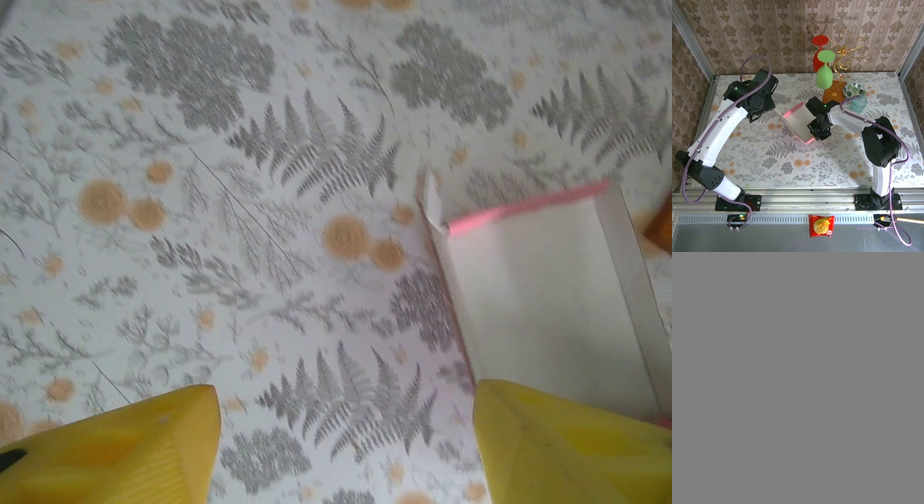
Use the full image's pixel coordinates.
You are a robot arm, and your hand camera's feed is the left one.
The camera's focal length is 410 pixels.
the box located at (546, 295) left-right relation to gripper ... right
forward gap from the jaw tips along the approach axis to the box located at (546, 295) ... 25 centimetres
